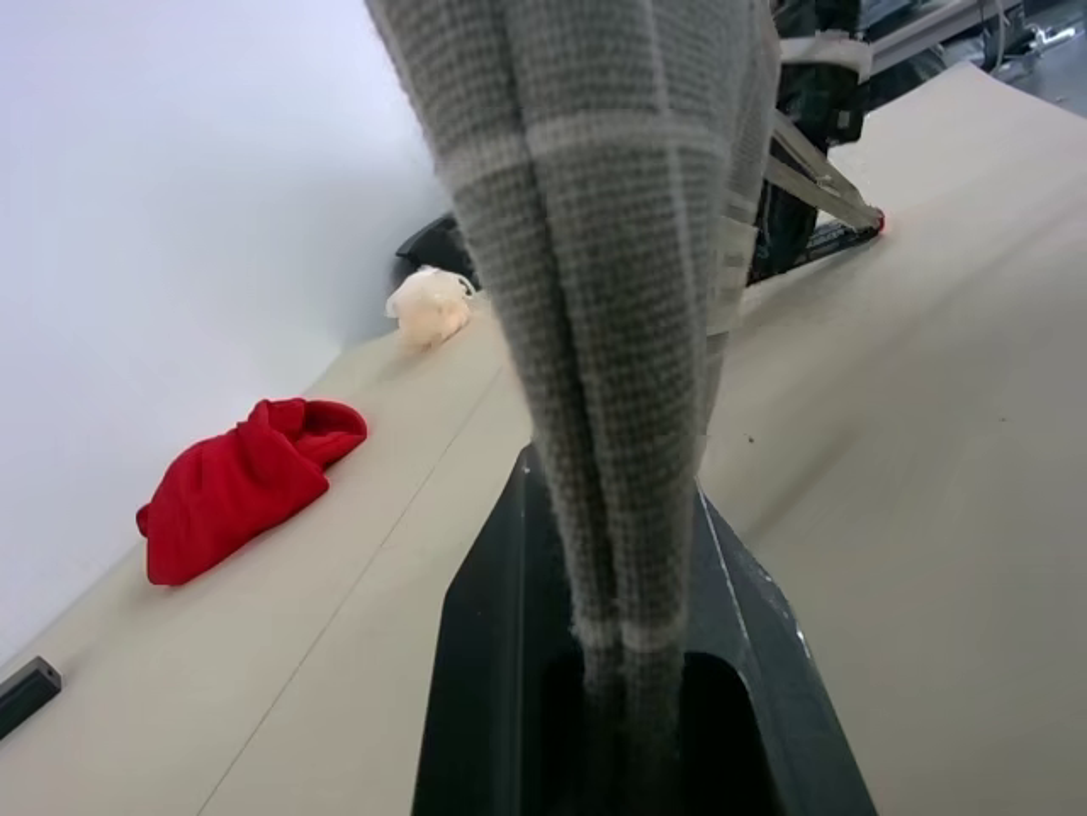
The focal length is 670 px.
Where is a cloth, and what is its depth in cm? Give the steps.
Location: (240, 483)
Edge pixels: (149, 540), (351, 410)
Apparent size = √((351 − 149)² + (540 − 410)²) = 240 px
Physical size ≈ 17.0 cm
Distance from the camera = focal length × physical size ÷ apparent size = 670 × 17.0 ÷ 240 = 47.5 cm
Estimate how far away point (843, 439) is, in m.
0.24
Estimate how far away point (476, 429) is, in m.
0.46
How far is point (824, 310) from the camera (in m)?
0.33
